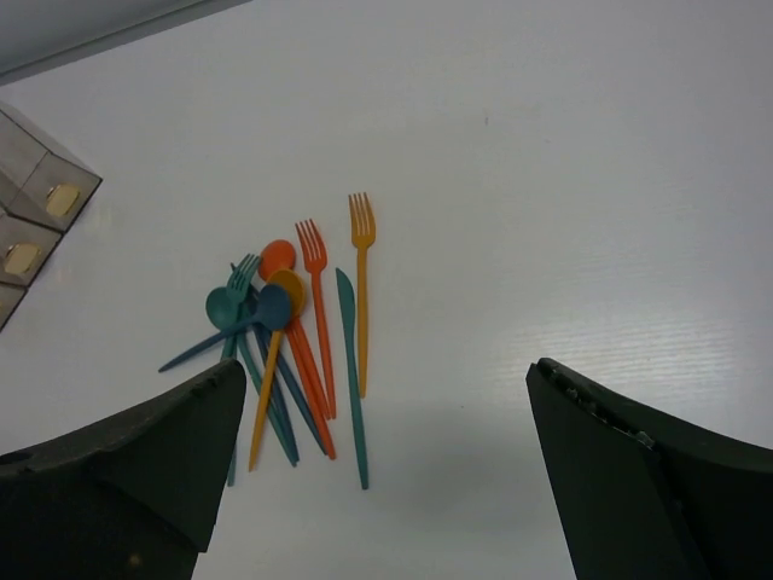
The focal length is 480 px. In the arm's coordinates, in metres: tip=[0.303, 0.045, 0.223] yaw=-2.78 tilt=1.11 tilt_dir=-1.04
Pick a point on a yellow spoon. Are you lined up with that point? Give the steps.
Yellow spoon: pixel (285, 278)
Where the gripper would land if lowered straight down: (488, 392)
Error right in the image: about -0.166 m
Error up in the image: about 0.100 m
Image right, in the arm's axes = (cos(yaw), sin(yaw)) = (cos(-2.78), sin(-2.78)) = (-0.935, -0.354)
Image up, in the arm's axes = (-sin(yaw), cos(yaw)) = (0.354, -0.935)
Move = error right * image right + error up * image up = -0.166 * (-0.935, -0.354) + 0.100 * (0.354, -0.935) = (0.191, -0.035) m
New position = tip + move = (0.303, 0.045) + (0.191, -0.035) = (0.494, 0.010) m
Distance to move = sqrt(0.191^2 + (-0.035)^2) = 0.194 m
Lined up (within 0.02 m)? 0.194 >= 0.02, so no
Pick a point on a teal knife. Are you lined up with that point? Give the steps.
Teal knife: pixel (344, 284)
Where the gripper would land if lowered straight down: (488, 392)
Error right in the image: about -0.120 m
Error up in the image: about 0.096 m
Image right, in the arm's axes = (cos(yaw), sin(yaw)) = (cos(-2.78), sin(-2.78)) = (-0.935, -0.354)
Image up, in the arm's axes = (-sin(yaw), cos(yaw)) = (0.354, -0.935)
Move = error right * image right + error up * image up = -0.120 * (-0.935, -0.354) + 0.096 * (0.354, -0.935) = (0.146, -0.047) m
New position = tip + move = (0.303, 0.045) + (0.146, -0.047) = (0.449, -0.002) m
Distance to move = sqrt(0.146^2 + (-0.047)^2) = 0.153 m
Lined up (within 0.02 m)? 0.153 >= 0.02, so no
